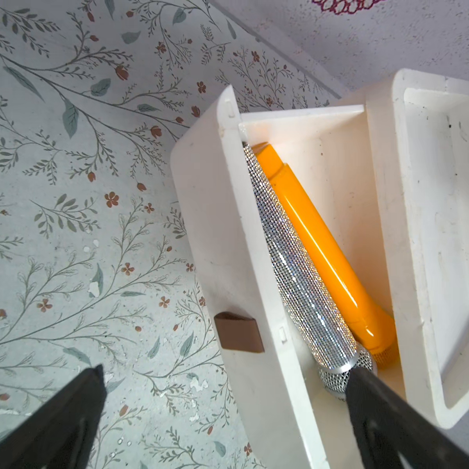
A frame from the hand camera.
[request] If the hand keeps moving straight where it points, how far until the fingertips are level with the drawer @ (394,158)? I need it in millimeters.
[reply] The drawer @ (394,158): 135 millimeters.
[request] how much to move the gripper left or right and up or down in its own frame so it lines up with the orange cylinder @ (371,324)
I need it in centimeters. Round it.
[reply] It's 13 centimeters to the right and 9 centimeters down in the gripper's frame.
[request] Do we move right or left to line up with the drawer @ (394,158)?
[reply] Right, no doubt.
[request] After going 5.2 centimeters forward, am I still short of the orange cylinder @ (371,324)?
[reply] yep
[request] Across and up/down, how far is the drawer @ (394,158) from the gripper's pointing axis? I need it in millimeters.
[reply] The in-plane displacement from the gripper axis to the drawer @ (394,158) amounts to 122 millimeters to the right and 46 millimeters up.
